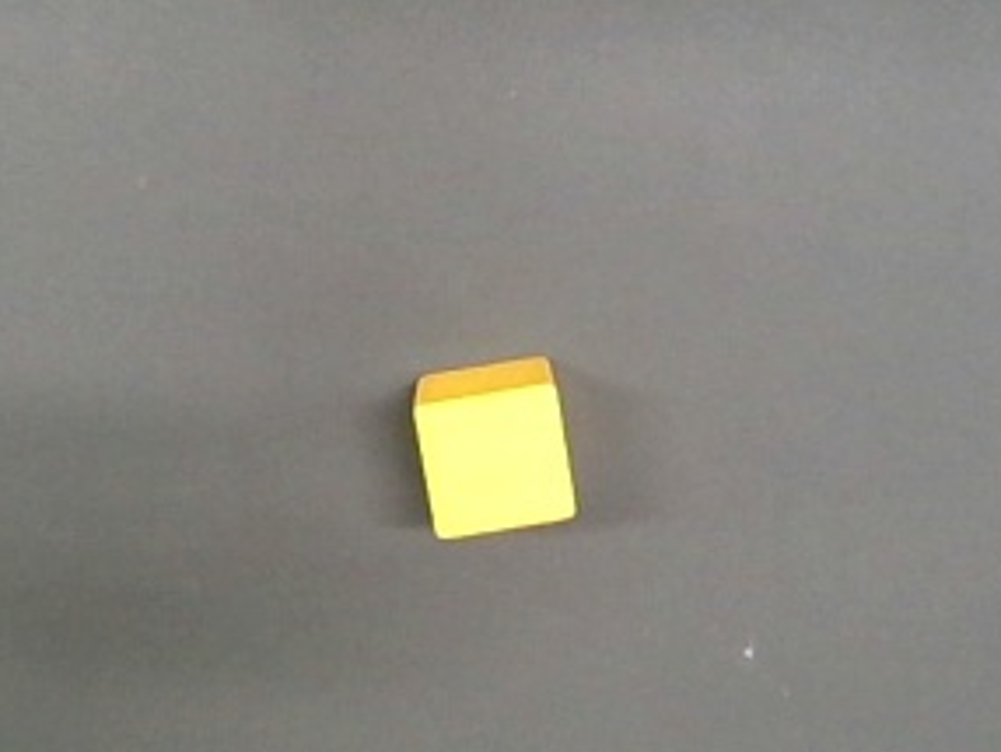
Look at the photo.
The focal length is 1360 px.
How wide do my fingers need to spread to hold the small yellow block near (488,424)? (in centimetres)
5.0

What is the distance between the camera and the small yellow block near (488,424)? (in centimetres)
47.2

